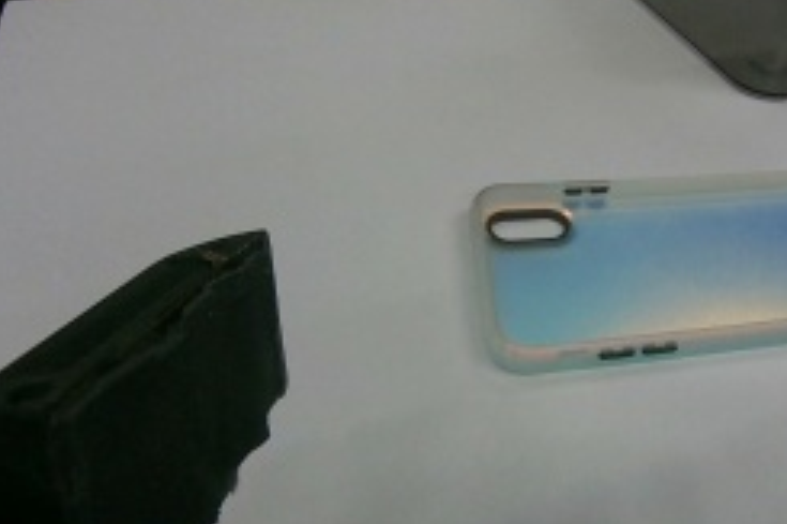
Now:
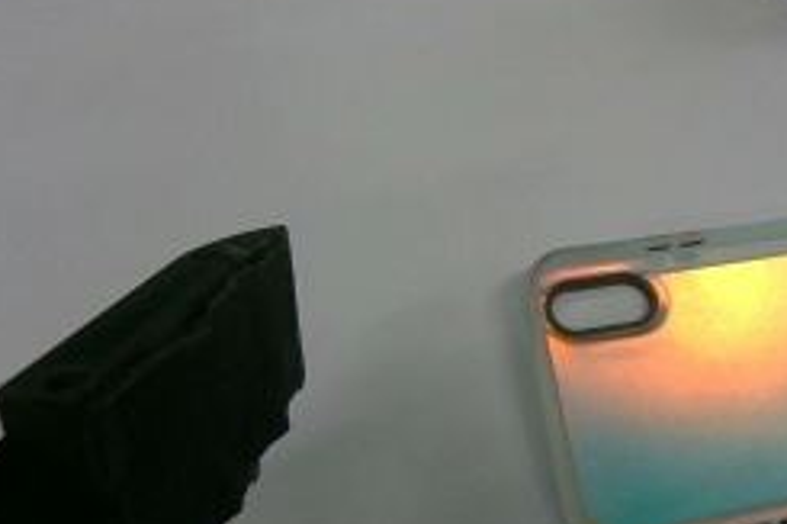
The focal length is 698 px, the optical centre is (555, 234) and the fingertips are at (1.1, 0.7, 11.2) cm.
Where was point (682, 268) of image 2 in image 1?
[593, 210]
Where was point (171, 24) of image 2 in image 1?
[222, 52]
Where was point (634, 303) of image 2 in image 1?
[554, 228]
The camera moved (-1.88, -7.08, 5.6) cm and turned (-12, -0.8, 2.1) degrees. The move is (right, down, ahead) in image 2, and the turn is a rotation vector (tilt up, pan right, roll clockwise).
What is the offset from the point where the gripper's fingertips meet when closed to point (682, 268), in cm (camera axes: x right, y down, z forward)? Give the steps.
In image 1: (593, 210)
Lens distortion: small
Corrected for the turn = (593, 210) rotated by (12, 0.8, -2.1) degrees = (600, 59)
Disparity in y = 59 - 268 = -209 px
Pixels from centre = 59 - 234 = -175 px
Depth = (focal length * move down - pixels from centre * move ahead) / disparity = (698 * (-7.08) - (-175) * 5.6) / (-209) = (-4941.84 - (-980)) / (-209) = -3961.84 / (-209) = 19.0 cm
Right of the camera = (x - centre x) * depth / focal length = (682 - 555) * 19.0 / 698 = 3.5 cm
Down from the camera = (y - centre y) * depth / focal length = (268 - 234) * 19.0 / 698 = 0.9 cm
Offset = (right, down, depth) - fingertips = (3.5, 0.9, 19.0) - (1.1, 0.7, 11.2) = (2.4, 0.2, 7.8) cm
Between the fingers? no
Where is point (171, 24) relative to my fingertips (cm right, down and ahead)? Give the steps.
In image 1: (222, 52)
Lens distortion: small
Corrected for the turn = (222, 52) rotated by (12, 0.8, -2.1) degrees = (198, -100)
Disparity in y = -100 - 24 = -124 px
Pixels from centre = -100 - 234 = -334 px
Depth = (focal length * move down - pixels from centre * move ahead) / disparity = (698 * (-7.08) - (-334) * 5.6) / (-124) = (-4941.84 - (-1870.4)) / (-124) = -3071.44 / (-124) = 24.8 cm
Right of the camera ~ -13.8 cm
Down from the camera ~ -7.5 cm
Offset = (right, down, depth) - fingertips = (-13.8, -7.5, 24.8) - (1.1, 0.7, 11.2) = (-14.9, -8.2, 13.6) cm
Between the fingers? no
